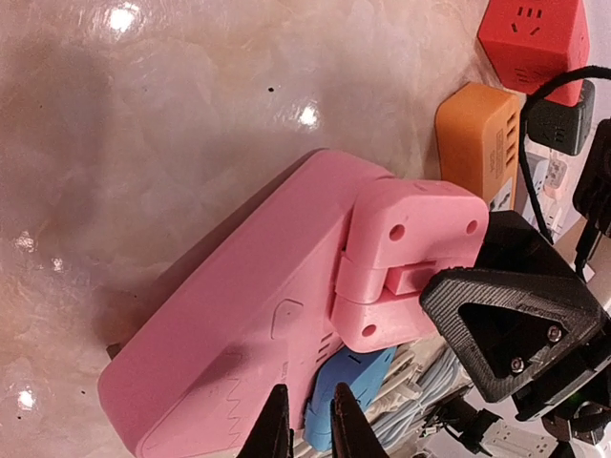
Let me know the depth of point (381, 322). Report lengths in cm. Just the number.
11.3
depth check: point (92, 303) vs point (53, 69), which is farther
point (92, 303)
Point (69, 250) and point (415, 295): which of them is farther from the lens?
point (415, 295)
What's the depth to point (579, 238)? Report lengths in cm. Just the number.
12.8
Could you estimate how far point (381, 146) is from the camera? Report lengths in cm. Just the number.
15.6
